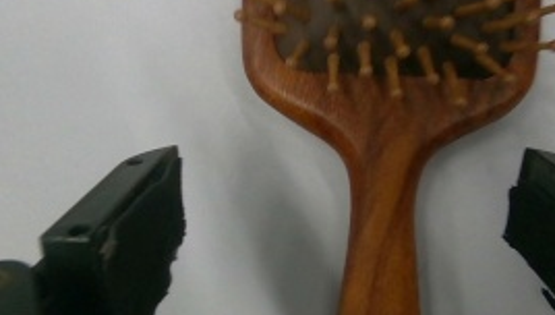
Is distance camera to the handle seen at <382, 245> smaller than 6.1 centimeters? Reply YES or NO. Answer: NO
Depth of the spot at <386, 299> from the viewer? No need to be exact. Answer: Looks like 12 centimeters.
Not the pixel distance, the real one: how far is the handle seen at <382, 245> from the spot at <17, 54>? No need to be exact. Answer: That's roughly 12 centimeters.
